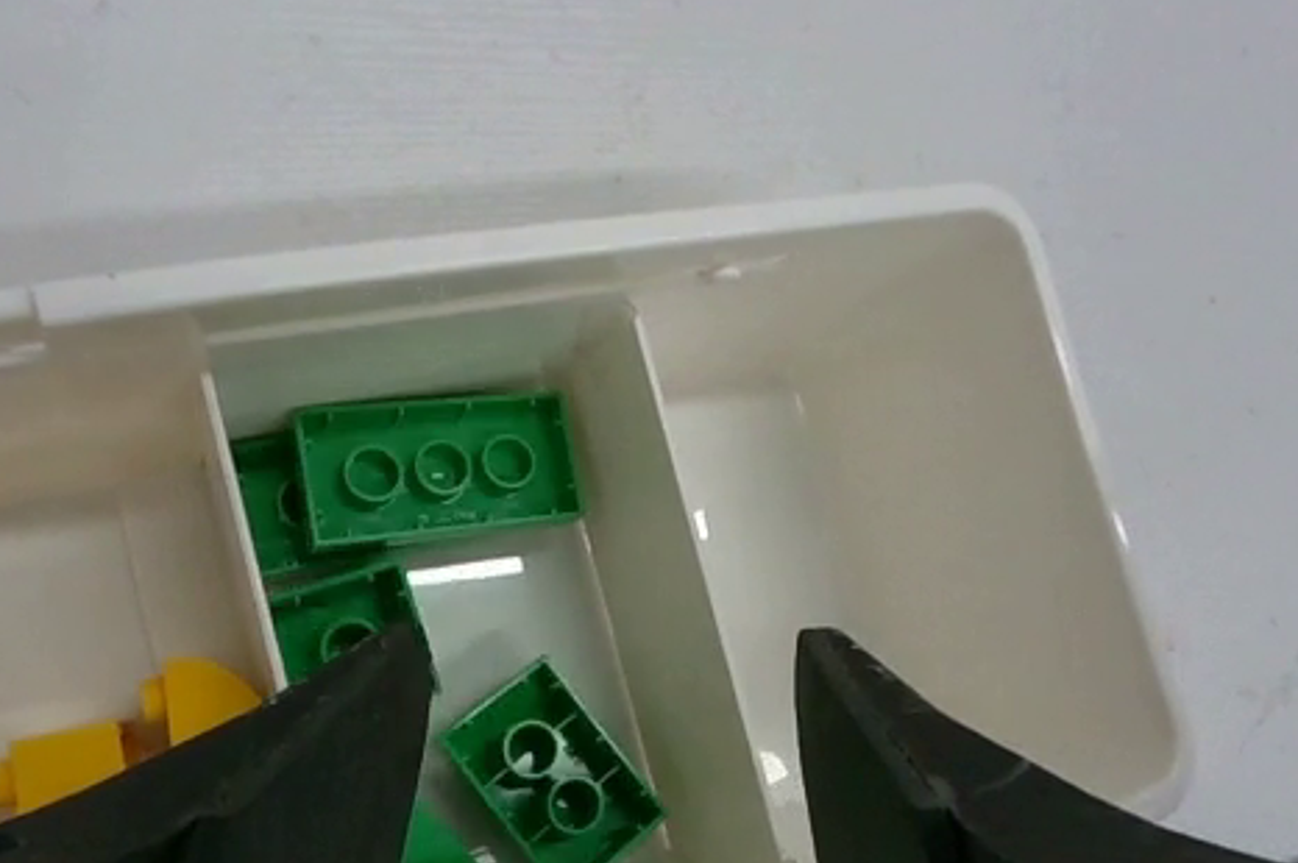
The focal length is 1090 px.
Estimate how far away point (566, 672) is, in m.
0.276
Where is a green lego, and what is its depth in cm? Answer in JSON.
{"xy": [530, 747], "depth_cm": 25.2}
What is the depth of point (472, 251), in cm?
19.1
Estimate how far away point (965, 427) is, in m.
0.264
